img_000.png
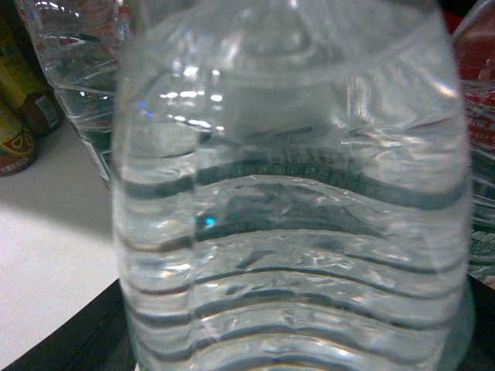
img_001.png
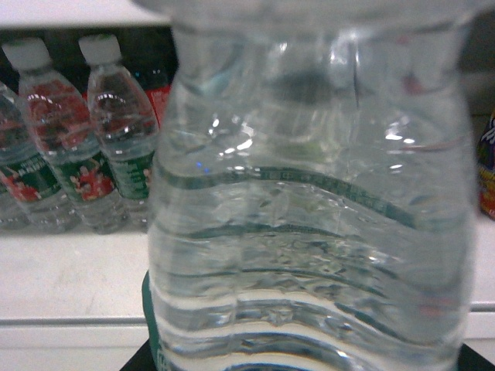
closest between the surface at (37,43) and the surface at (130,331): the surface at (37,43)
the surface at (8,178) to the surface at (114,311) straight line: 181 mm
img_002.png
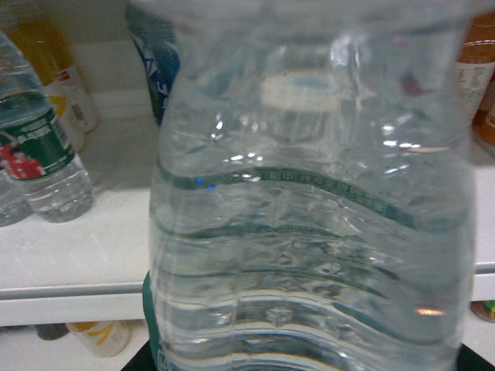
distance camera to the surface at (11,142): 267 mm
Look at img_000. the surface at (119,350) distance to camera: 77 mm
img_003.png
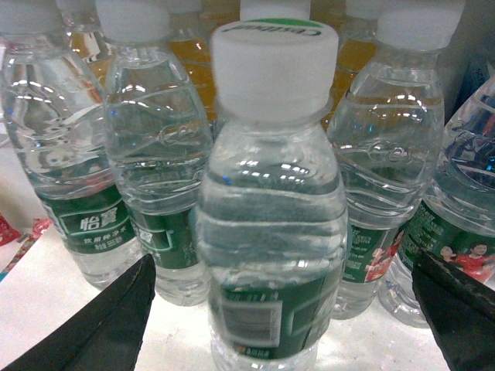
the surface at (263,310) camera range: 101 mm
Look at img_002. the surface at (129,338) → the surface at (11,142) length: 392 mm
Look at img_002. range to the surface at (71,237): 324 mm
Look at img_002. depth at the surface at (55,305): 276 mm
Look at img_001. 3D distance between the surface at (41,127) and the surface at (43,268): 168 mm
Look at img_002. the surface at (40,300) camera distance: 274 mm
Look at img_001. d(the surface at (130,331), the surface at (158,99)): 242 mm
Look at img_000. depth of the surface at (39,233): 275 mm
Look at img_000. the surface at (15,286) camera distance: 240 mm
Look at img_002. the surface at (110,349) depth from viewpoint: 489 mm
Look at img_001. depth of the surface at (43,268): 352 mm
